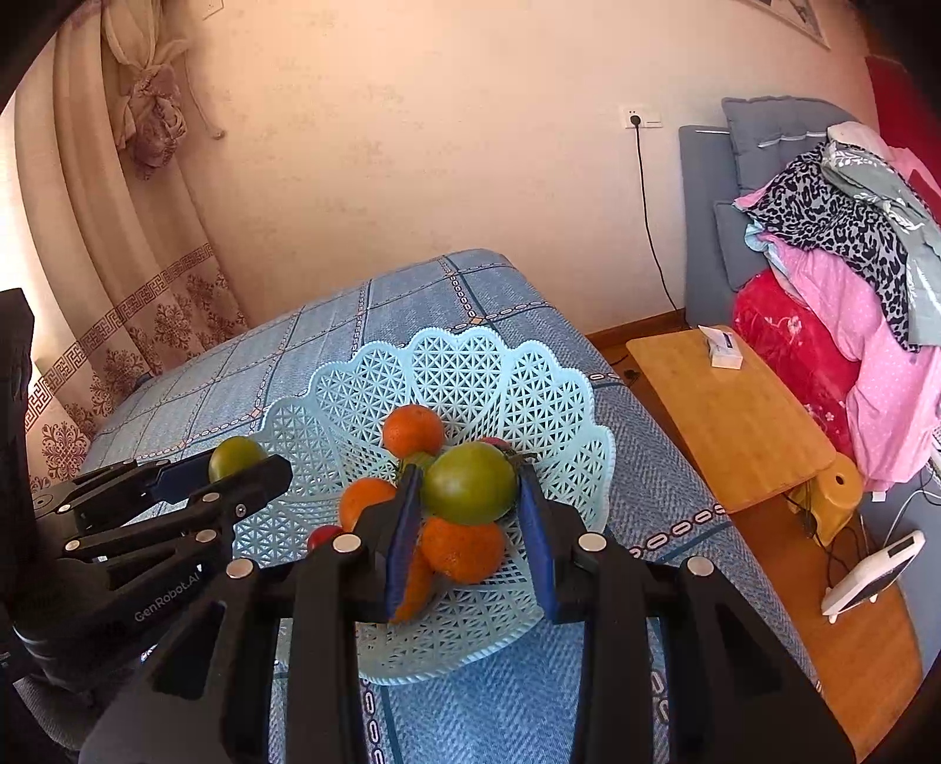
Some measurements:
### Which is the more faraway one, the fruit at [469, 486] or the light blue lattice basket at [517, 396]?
The light blue lattice basket

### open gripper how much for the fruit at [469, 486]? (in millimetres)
30 millimetres

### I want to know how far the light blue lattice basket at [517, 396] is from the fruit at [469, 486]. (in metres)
0.119 metres

